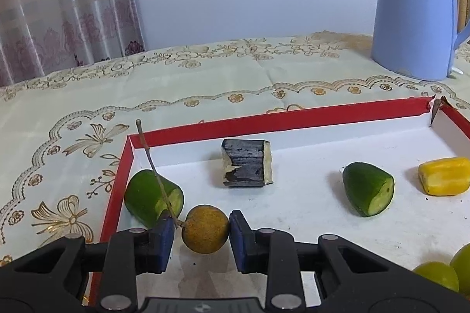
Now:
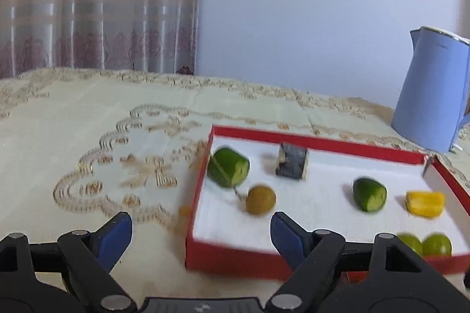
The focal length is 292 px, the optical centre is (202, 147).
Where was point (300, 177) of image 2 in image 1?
[261, 184]
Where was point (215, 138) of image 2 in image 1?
[135, 153]
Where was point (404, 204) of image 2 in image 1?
[417, 182]
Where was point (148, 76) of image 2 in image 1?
[76, 72]
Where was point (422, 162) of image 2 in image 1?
[427, 109]
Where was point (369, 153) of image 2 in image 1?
[354, 116]
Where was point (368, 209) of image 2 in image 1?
[370, 214]
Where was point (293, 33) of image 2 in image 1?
out of view
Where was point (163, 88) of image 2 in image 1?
[89, 85]
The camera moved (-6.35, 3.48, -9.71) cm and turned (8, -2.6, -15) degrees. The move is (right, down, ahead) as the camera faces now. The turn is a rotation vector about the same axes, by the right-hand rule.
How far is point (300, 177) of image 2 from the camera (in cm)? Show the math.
Same point in image 1: (261, 184)
Lens distortion: small
With the camera's turn undone = (261, 184) rotated by (-8, 2.6, 15) degrees = (259, 243)
Parallax in y = 243 − 177 = 66 px
Pixels from centre = 243 − 147 = 96 px
Depth = (focal length × move down − pixels from centre × move ahead) / parallax = (292 × 3.48 − 96 × (-9.71)) / 66 = (1016.16 − (-932.16)) / 66 = 1948.32 / 66 = 29.5 cm
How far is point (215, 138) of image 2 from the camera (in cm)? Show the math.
Same point in image 1: (135, 153)
Lens distortion: small
With the camera's turn undone = (135, 153) rotated by (-8, 2.6, 15) degrees = (144, 178)
Parallax in x = 144 − 215 = -71 px
Pixels from centre = 144 − 202 = -58 px
Depth = (focal length × move right − pixels from centre × move ahead) / parallax = (292 × (-6.35) − (-58) × (-9.71)) / (-71) = (-1854.2 − 563.18) / (-71) = -2417.38 / (-71) = 34.0 cm
